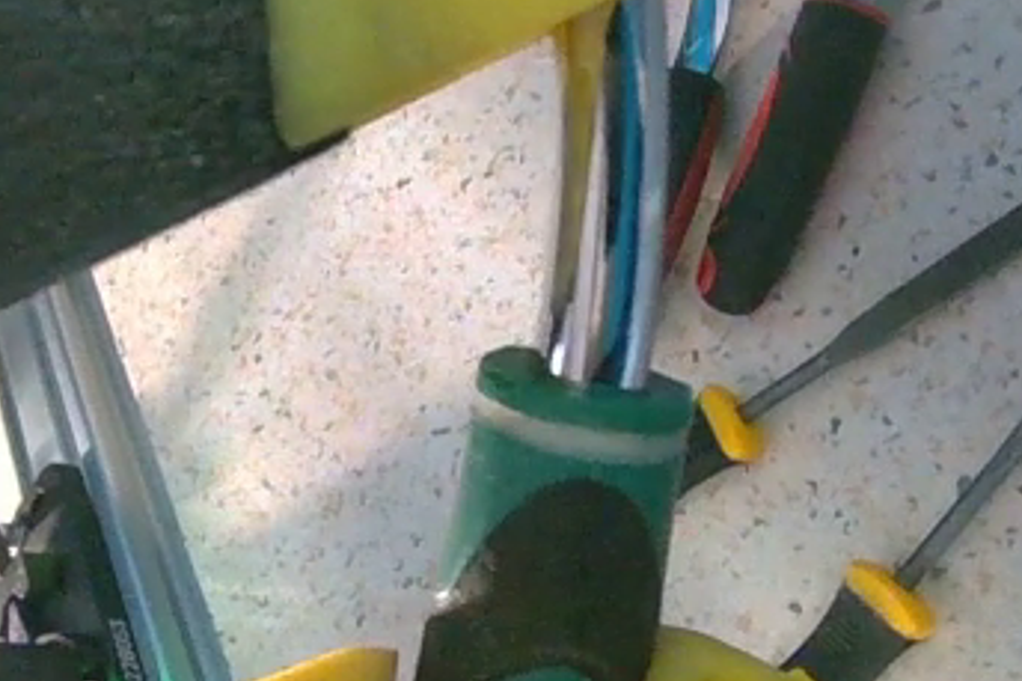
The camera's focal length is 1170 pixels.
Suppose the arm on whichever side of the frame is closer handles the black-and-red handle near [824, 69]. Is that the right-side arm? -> yes
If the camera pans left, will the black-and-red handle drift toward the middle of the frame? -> no
